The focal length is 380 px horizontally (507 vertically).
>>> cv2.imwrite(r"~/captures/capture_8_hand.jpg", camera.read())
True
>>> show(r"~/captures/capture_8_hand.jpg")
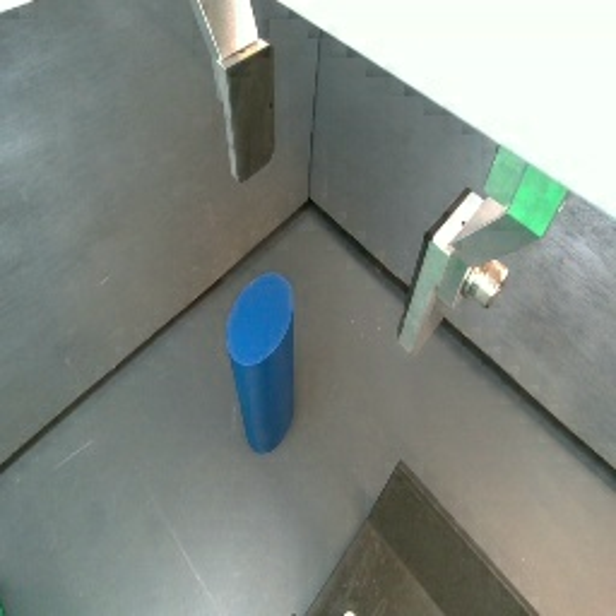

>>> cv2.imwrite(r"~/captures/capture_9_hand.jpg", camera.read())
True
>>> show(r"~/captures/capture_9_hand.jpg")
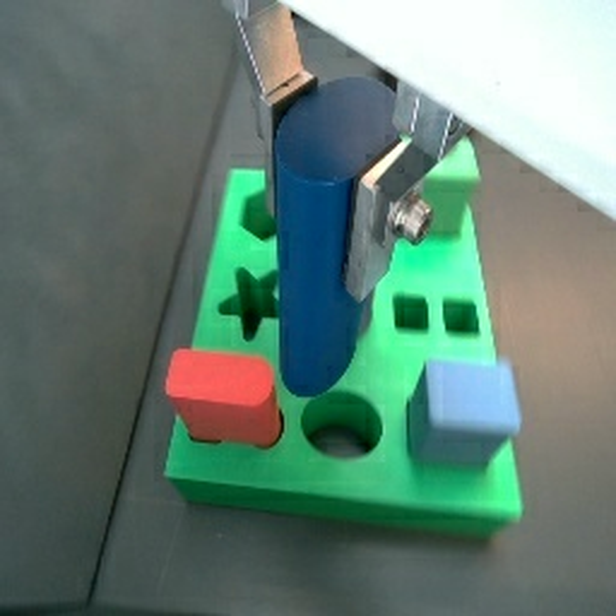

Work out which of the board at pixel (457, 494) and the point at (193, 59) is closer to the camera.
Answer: board at pixel (457, 494)
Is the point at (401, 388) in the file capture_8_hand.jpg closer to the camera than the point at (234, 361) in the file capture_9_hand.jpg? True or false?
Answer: False.
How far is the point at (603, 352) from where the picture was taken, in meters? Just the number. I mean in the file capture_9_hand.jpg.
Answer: 0.335
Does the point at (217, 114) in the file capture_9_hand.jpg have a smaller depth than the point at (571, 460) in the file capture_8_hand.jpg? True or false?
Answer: False.
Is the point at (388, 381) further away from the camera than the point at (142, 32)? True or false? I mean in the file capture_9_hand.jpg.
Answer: False.
